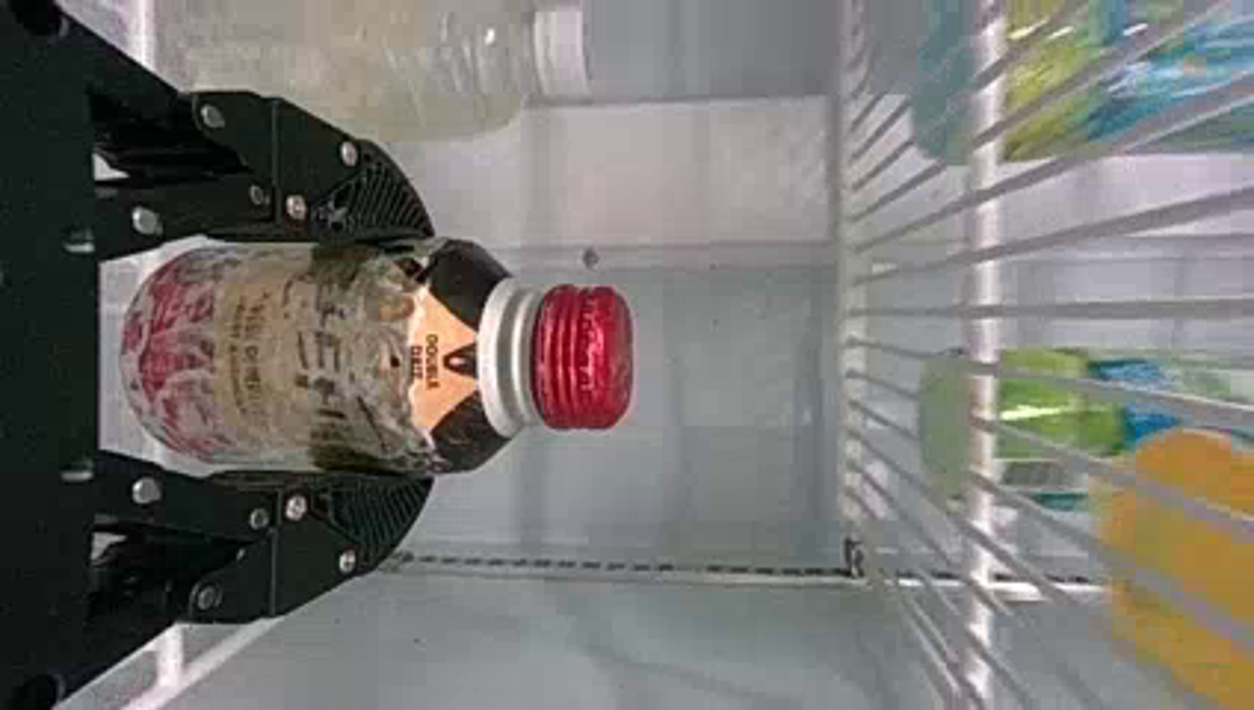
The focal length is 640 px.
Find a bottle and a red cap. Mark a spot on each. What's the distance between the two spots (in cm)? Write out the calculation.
Bottle: pixel (332, 359), depth: about 15.8 cm
Red cap: pixel (581, 356), depth: about 16.0 cm
Offset in the image plane: about 6.1 cm
Depth offset = 16.0 - 15.8 = 0.2 cm
Total distance = sqrt(offset in the image plane^2 + depth offset^2) = sqrt(6.1^2 + 0.2^2) = 6.1 cm
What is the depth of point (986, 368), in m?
0.191
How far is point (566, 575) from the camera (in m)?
0.361
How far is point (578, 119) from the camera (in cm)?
38.4
